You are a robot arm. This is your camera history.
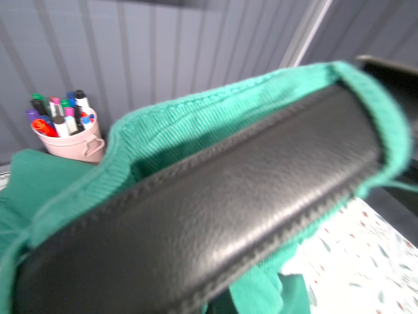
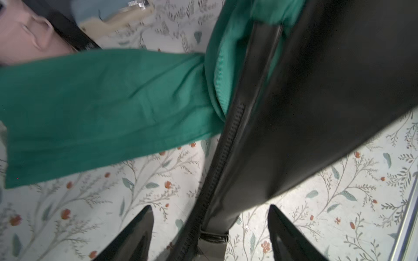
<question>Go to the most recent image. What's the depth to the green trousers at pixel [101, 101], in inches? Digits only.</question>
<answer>10.2</answer>
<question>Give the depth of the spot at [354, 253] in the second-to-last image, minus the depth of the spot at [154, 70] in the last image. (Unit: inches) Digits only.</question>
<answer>5.3</answer>
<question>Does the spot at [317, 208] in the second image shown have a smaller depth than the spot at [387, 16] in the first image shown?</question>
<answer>Yes</answer>
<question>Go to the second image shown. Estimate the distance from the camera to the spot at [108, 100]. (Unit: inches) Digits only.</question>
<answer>10.2</answer>
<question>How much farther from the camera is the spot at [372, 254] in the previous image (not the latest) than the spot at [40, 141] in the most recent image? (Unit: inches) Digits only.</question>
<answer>6.5</answer>
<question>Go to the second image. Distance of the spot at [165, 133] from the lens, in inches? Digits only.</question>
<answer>10.3</answer>
